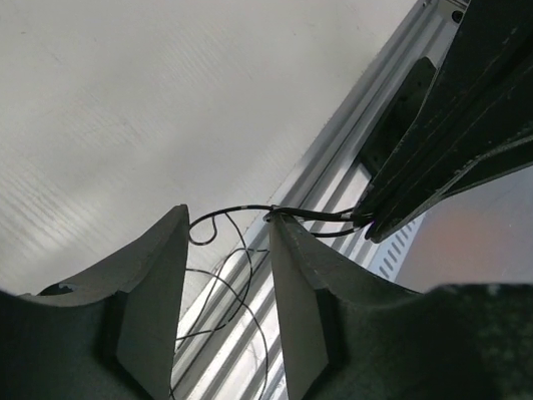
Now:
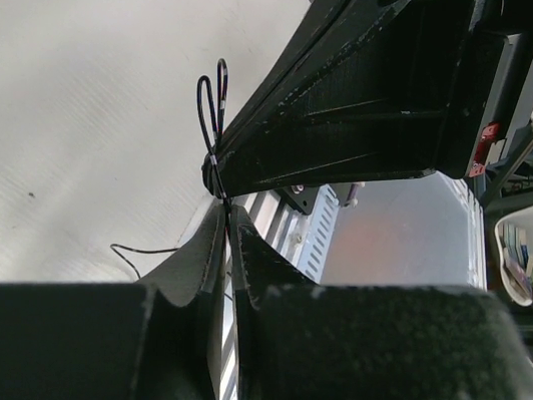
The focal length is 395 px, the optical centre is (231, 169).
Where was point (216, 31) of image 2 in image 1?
[325, 7]
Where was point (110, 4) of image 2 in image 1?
out of view
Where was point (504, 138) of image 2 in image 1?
moved
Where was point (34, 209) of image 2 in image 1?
[150, 156]
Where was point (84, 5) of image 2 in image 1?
out of view
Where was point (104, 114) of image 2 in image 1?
[213, 81]
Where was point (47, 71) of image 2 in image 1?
[169, 40]
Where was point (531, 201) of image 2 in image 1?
out of view
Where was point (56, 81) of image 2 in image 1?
[176, 49]
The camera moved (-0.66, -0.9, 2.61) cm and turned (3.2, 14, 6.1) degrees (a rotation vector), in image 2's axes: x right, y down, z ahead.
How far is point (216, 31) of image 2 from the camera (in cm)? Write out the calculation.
Same point in image 1: (325, 7)
Lens distortion: small
Without the rotation = (325, 7) rotated by (-3.2, -14, -6.1) degrees = (210, 32)
Shift in x = 210 - 216 = -6 px, too small to triangulate
Estimated depth ≈ 43.0 cm
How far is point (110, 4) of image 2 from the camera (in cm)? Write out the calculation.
Same point in image 1: out of view, so can't triangulate
Estimated depth ≈ 34.0 cm
